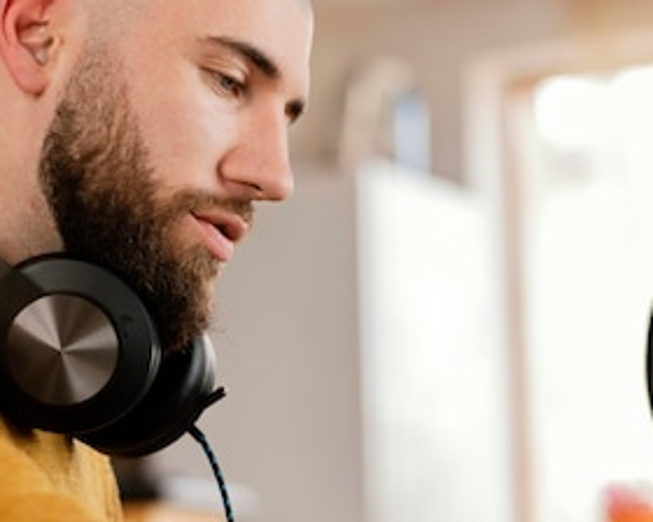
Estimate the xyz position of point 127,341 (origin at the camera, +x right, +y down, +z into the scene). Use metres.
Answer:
(-0.13, 0.05, 1.21)

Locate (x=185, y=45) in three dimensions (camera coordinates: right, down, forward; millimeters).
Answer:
(-103, -158, 1334)

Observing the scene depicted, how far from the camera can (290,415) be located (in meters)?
4.77

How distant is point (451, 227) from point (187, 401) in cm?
388

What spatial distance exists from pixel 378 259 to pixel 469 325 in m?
0.55

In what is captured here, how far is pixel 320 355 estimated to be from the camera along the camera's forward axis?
475 centimetres

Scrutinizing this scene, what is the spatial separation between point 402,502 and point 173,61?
11.5 ft

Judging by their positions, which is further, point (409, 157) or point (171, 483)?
point (409, 157)

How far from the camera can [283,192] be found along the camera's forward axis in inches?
55.2

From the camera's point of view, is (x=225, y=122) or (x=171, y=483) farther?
(x=171, y=483)

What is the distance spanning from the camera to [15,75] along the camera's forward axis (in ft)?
4.49

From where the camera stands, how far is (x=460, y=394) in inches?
201

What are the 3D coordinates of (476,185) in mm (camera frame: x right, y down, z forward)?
(449, -226, 5375)

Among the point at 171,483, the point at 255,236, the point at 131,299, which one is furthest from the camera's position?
the point at 255,236

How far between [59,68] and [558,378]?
409cm

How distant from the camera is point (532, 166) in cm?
546

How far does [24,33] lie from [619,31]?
3.93 m

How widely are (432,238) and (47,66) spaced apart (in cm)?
376

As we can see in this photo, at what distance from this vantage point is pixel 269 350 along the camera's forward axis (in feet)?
15.8

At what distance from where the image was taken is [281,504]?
4.73 meters

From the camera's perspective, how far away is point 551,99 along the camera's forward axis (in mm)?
5408

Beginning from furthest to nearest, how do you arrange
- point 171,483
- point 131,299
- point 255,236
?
point 255,236 → point 171,483 → point 131,299

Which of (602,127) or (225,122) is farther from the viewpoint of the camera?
(602,127)
